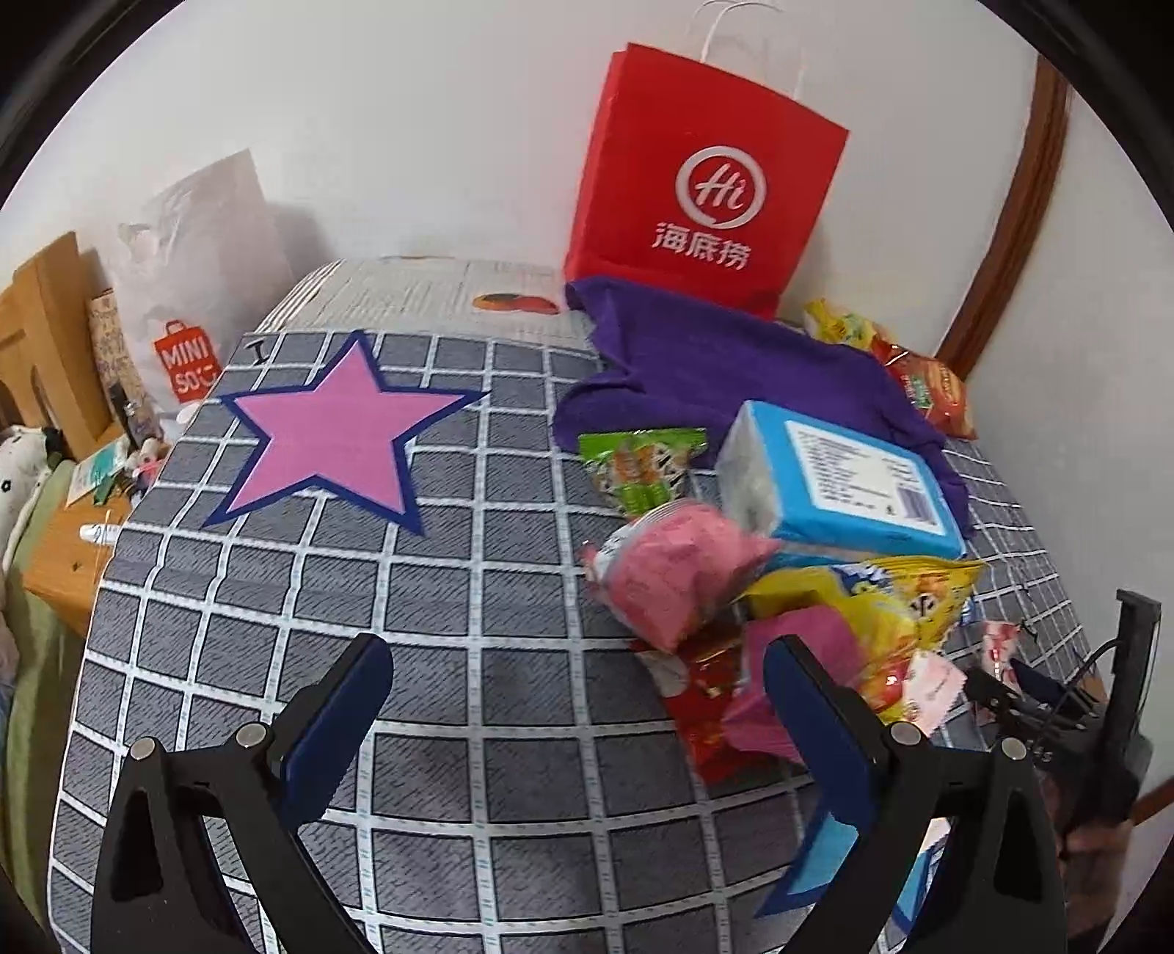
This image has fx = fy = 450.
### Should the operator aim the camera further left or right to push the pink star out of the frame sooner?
right

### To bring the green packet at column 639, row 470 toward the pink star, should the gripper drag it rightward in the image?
no

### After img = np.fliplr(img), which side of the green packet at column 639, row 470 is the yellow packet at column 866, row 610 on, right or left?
left

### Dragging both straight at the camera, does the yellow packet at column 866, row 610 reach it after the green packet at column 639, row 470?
no

